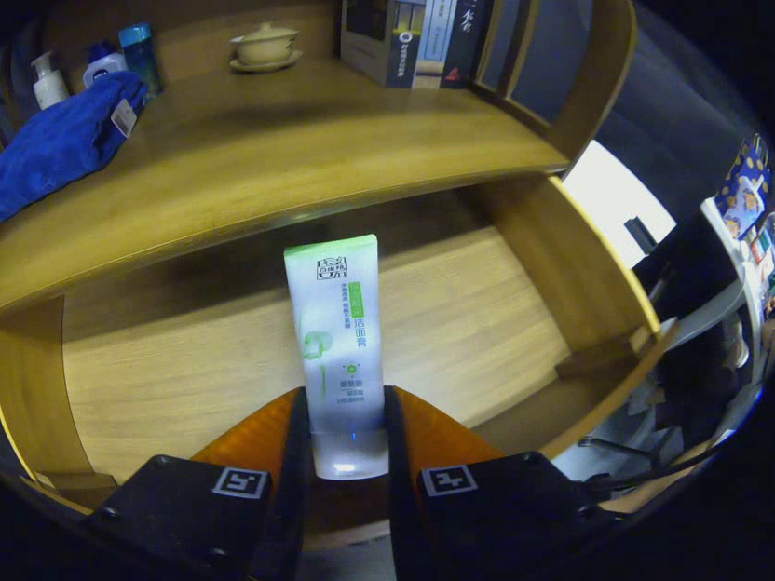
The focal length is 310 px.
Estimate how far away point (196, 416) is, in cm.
20.6
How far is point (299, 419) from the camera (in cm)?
11.2
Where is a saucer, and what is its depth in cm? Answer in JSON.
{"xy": [277, 64], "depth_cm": 27.8}
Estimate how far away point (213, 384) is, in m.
0.222
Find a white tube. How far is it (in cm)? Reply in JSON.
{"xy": [330, 267], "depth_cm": 13.0}
